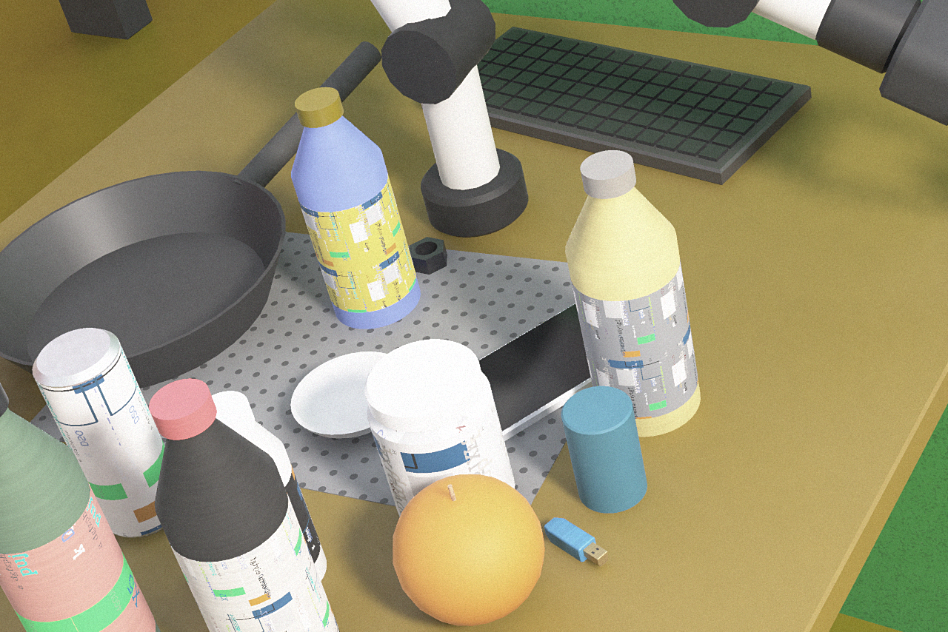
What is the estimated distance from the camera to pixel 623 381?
0.939 metres

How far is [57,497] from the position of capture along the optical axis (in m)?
0.804

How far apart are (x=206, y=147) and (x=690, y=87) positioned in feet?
1.390

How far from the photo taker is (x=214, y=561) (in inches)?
30.72

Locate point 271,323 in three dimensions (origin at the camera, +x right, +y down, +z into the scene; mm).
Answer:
(-147, 6, 1137)

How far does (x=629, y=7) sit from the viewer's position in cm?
138.8

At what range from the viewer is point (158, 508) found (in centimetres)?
78.4

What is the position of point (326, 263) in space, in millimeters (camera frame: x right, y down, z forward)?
(-102, -36, 1083)

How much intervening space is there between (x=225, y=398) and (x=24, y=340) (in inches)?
14.58

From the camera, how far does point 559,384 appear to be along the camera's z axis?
1.005 m

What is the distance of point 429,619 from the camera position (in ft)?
2.893

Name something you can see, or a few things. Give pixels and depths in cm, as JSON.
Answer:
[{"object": "bottle", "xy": [352, 216], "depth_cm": 105.0}, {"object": "pan", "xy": [158, 259], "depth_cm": 122.9}]

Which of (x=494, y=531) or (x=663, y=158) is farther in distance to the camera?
(x=663, y=158)

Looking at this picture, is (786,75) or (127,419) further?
(786,75)

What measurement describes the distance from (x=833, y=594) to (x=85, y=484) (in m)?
0.405

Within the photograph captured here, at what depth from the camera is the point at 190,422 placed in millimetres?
749

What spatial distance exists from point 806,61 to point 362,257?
0.438m

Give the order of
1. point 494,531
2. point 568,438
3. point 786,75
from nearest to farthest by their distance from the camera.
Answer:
point 494,531 < point 568,438 < point 786,75
